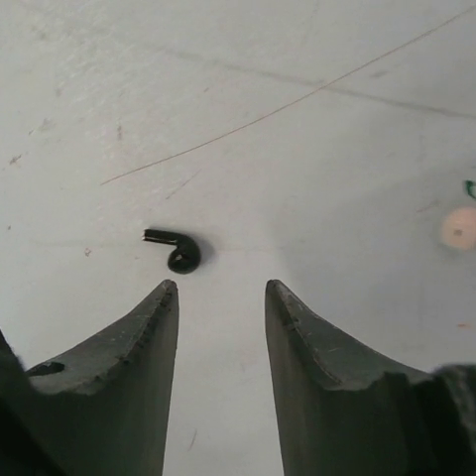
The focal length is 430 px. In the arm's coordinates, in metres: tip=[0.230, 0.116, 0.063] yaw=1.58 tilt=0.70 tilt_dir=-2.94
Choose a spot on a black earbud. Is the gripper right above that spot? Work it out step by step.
Black earbud: at (184, 258)
Spot straight below the gripper: (240, 251)
Offset right in the image ~ -0.026 m
Offset up in the image ~ -0.003 m
Image right, in the arm's axes = (cos(yaw), sin(yaw)) = (cos(1.58), sin(1.58)) = (-0.009, 1.000)
Image up, in the arm's axes = (-sin(yaw), cos(yaw)) = (-1.000, -0.009)
Move = offset right * image right + offset up * image up = -0.026 * (-0.009, 1.000) + (-0.003) * (-1.000, -0.009) = (0.003, -0.026) m
New position = tip + move = (0.230, 0.116) + (0.003, -0.026) = (0.233, 0.090) m
Length of the move = sqrt(0.003**2 + (-0.026)**2) = 0.026 m
Lined up (within 0.02 m)? 0.026 >= 0.02, so no
